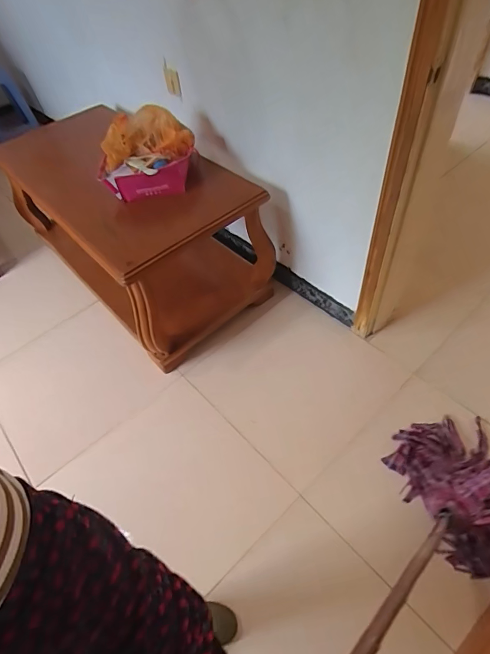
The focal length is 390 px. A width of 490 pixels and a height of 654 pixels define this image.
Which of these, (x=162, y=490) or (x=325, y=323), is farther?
(x=325, y=323)

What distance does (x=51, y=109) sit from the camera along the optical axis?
2.31 metres

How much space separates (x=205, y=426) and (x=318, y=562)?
52.7 centimetres

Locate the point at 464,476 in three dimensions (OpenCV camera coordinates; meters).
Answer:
(0.630, 0.430, 1.111)

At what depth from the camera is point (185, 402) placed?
1.39 m

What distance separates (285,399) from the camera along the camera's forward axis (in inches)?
55.61

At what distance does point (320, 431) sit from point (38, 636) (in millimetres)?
1168

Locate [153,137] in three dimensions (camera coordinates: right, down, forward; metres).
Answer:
(-0.308, -0.637, 1.302)

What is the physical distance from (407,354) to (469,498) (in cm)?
55.4

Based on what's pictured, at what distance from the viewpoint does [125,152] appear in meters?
1.32

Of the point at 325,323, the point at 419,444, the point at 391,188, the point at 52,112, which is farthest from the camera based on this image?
the point at 52,112

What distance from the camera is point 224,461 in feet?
4.12

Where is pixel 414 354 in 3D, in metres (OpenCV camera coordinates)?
(0.636, 0.105, 1.455)

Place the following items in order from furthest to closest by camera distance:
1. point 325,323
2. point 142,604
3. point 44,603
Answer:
point 325,323, point 142,604, point 44,603

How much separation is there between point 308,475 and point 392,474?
25.4cm

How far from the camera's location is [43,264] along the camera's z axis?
1.88m

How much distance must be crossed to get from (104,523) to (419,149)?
106.9 centimetres

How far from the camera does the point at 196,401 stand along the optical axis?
4.569ft

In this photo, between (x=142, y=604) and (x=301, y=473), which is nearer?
(x=142, y=604)

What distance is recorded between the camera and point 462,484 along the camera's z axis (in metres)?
1.07

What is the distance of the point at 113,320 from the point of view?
1618mm

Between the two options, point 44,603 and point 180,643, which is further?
point 180,643

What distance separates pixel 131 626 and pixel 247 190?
1276 mm
